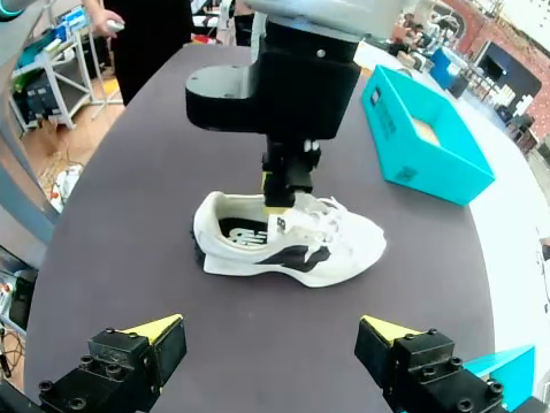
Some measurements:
range to pixel (349, 203) - 44.9 cm
nearest pick (pixel (277, 52), pixel (407, 52)) - pixel (277, 52)
camera range to pixel (386, 308) - 34.7 cm
point-to-point distance pixel (349, 203)–pixel (277, 52) - 36.6 cm
depth to pixel (199, 33) - 199.6 cm
depth to pixel (111, 218) - 34.5 cm
pixel (109, 300) depth from viewpoint - 27.5 cm
